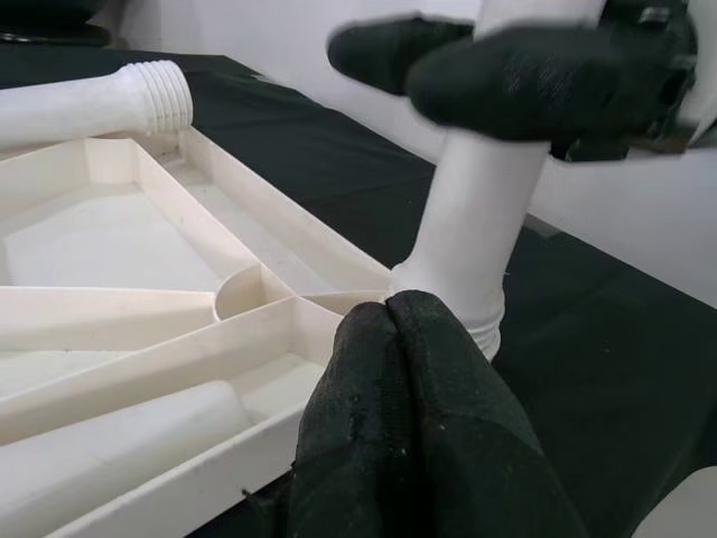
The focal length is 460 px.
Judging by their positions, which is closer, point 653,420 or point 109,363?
point 109,363

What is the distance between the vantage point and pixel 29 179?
0.28m

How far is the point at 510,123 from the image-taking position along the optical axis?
0.372ft

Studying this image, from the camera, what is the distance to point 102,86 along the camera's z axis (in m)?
0.33

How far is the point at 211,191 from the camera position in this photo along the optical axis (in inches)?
13.69

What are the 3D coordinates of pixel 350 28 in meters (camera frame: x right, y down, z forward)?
(-0.006, -0.088, 0.169)

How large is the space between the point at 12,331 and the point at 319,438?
0.19 m

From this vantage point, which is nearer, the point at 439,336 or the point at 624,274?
the point at 439,336

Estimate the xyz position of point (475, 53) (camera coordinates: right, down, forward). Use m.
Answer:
(0.025, -0.049, 0.106)

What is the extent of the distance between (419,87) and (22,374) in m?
0.19

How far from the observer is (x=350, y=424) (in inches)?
2.39

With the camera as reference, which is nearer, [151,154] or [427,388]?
[427,388]

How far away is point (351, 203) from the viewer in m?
0.39

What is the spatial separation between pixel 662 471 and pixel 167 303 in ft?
0.81

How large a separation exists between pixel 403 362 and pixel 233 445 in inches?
3.82

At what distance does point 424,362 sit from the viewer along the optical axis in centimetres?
6.8

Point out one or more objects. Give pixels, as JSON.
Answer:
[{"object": "socket", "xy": [454, 304]}]

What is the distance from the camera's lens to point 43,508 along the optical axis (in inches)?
4.79
